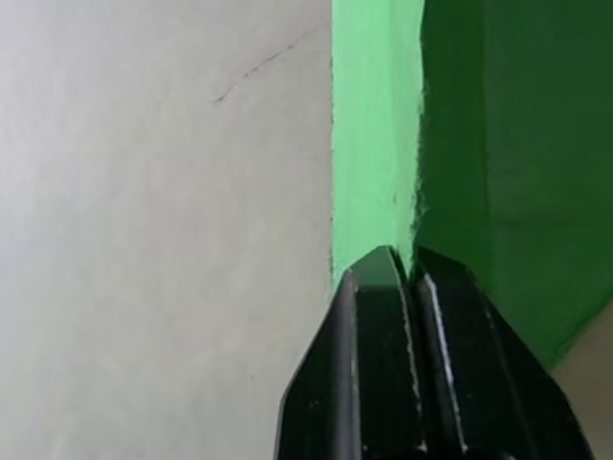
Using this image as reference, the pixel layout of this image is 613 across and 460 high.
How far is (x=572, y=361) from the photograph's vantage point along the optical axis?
0.366 feet

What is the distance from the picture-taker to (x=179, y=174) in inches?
6.68

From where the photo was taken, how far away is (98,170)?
0.597 feet

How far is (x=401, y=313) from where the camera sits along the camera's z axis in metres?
0.073

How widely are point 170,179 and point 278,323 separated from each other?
0.052 meters

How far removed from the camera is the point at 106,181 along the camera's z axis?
0.179m

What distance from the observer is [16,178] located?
0.195m

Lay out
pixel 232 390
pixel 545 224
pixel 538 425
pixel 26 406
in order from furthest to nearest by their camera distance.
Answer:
pixel 26 406 → pixel 232 390 → pixel 545 224 → pixel 538 425

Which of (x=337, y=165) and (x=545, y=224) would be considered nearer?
(x=545, y=224)

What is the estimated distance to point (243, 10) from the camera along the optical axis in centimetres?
17.6

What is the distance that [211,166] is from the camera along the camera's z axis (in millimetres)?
166

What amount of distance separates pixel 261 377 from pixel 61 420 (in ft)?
0.189

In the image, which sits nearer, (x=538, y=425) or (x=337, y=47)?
(x=538, y=425)

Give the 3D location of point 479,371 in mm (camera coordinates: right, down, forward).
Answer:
(18, 15, 65)

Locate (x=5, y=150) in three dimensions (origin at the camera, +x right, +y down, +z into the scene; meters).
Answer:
(-0.093, -0.025, 0.201)

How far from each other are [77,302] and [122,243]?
0.065 feet

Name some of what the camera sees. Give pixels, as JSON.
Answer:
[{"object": "paper", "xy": [541, 133]}]

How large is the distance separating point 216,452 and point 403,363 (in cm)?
8.9
